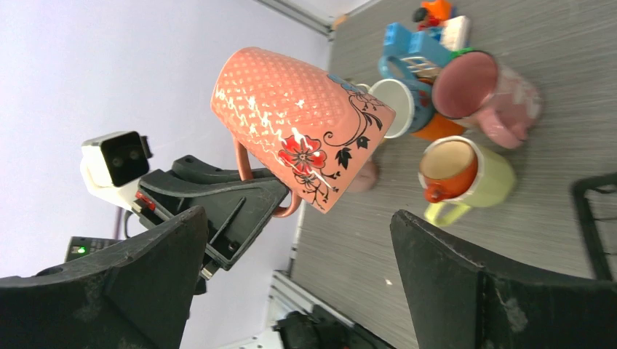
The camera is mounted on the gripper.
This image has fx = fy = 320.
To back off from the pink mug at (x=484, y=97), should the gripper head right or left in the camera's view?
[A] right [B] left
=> [B] left
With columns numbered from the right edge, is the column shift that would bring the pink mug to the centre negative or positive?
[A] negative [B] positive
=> [B] positive
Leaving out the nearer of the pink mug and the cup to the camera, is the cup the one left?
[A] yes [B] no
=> [B] no
